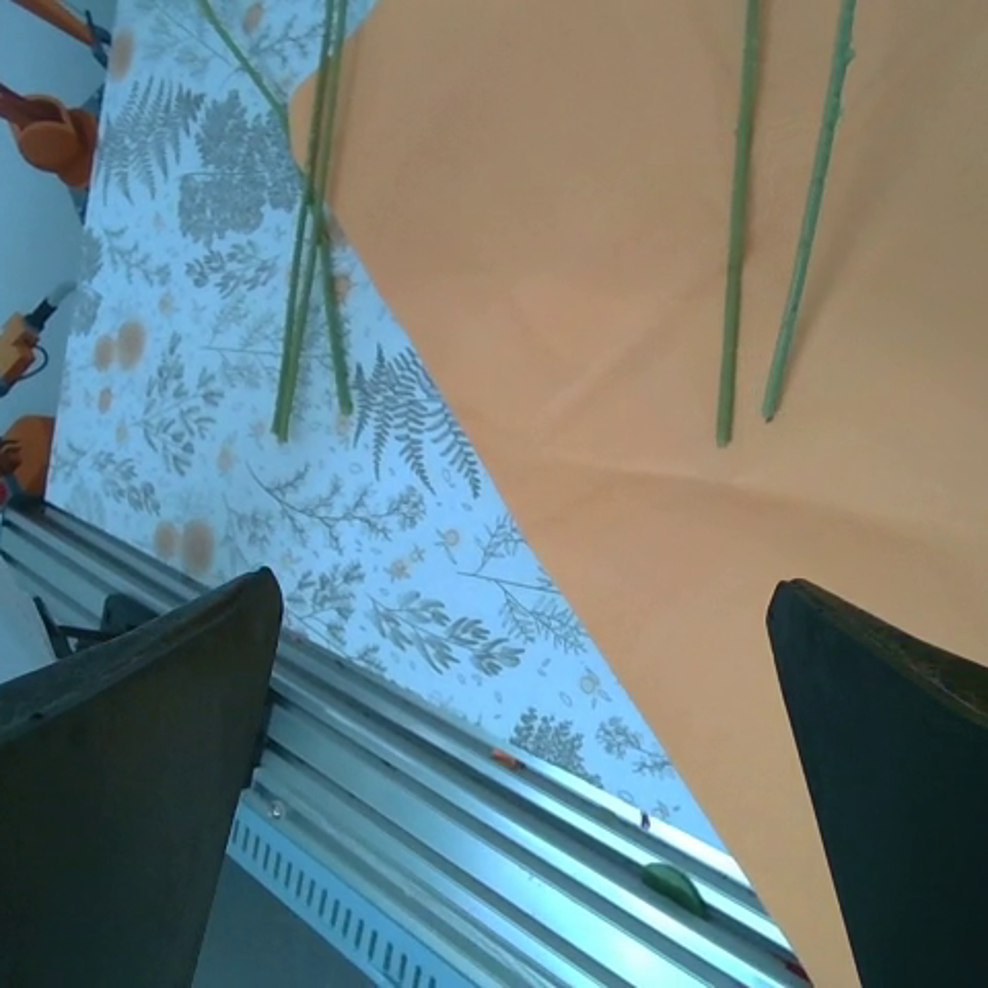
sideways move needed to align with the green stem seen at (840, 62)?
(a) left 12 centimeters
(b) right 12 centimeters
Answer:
b
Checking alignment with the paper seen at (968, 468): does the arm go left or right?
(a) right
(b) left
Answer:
a
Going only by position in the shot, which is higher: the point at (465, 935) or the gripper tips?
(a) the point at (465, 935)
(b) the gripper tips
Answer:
b
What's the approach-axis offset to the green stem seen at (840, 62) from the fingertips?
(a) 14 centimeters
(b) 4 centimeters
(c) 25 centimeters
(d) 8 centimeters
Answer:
c
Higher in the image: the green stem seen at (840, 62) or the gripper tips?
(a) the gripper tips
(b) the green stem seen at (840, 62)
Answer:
b
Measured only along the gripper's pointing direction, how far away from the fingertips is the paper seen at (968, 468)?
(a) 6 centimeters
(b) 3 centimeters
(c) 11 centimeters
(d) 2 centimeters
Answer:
c
